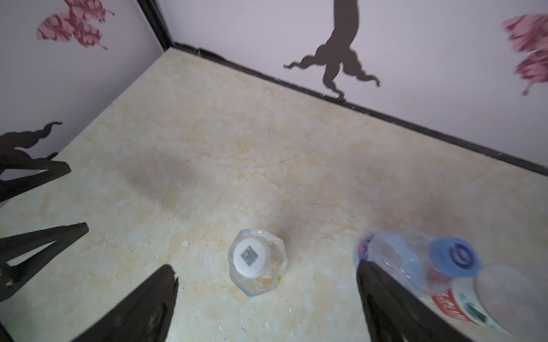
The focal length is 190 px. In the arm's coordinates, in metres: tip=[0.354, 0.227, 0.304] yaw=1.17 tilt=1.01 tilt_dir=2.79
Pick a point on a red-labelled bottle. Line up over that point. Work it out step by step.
Red-labelled bottle: pixel (448, 305)
Going straight down, the gripper lands at: (280, 284)
Offset right in the picture ≈ 0.227 m
Offset up in the picture ≈ -0.021 m
Picture right, in the arm's axes = (cos(yaw), sin(yaw)) = (cos(1.17), sin(1.17)) = (0.390, 0.921)
Picture up, in the arm's axes = (-sin(yaw), cos(yaw)) = (-0.921, 0.390)
Move = offset right × picture right + offset up × picture up = 0.227 × (0.390, 0.921) + (-0.021) × (-0.921, 0.390) = (0.108, 0.201) m
New position = tip + move = (0.354, 0.227) + (0.108, 0.201) = (0.462, 0.428) m
Length of the move = √(0.108² + 0.201²) = 0.228 m
Lined up before the move (within 0.02 m)? 0.228 ≥ 0.02, so no
